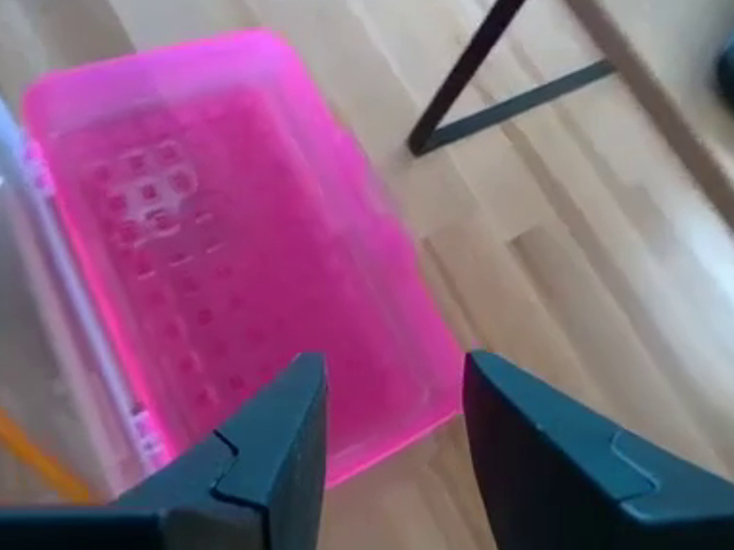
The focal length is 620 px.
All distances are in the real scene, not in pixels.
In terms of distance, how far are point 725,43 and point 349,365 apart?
203 millimetres

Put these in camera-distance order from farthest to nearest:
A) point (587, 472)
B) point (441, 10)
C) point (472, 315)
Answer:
point (441, 10) > point (472, 315) > point (587, 472)

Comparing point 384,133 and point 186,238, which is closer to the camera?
point 186,238

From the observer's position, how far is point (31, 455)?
24.6 centimetres

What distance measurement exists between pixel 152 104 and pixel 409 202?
0.475ft

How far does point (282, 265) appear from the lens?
308 millimetres

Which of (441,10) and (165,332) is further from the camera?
(441,10)

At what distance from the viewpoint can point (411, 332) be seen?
1.032 ft

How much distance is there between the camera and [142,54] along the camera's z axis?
12.10 inches

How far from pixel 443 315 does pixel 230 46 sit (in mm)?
181

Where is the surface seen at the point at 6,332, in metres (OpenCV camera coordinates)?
(-0.155, 0.025, 0.261)

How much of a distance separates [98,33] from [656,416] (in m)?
0.365

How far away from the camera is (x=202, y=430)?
272 mm

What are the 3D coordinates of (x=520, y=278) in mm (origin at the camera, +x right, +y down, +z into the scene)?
(85, 2, 350)

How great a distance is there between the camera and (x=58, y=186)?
0.287 metres

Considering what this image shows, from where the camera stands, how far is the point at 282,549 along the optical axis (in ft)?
0.219

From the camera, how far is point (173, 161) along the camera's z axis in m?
0.310

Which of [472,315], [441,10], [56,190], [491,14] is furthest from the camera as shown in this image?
[441,10]

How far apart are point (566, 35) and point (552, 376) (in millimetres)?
242

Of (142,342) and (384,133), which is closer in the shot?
(142,342)

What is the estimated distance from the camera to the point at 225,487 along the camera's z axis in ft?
0.201

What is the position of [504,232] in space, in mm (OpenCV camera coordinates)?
(78, -24, 358)

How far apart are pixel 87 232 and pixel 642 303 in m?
0.306
